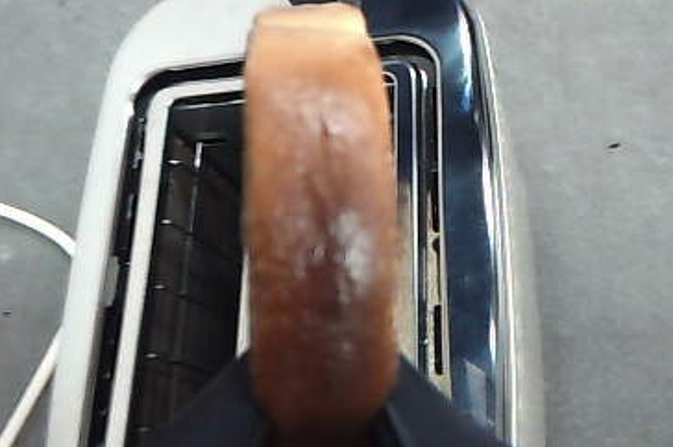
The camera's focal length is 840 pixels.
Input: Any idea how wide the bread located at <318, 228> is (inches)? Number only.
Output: 0.7
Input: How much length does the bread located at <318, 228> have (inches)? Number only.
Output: 2.1
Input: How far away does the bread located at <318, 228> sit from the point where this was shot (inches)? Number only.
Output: 3.6
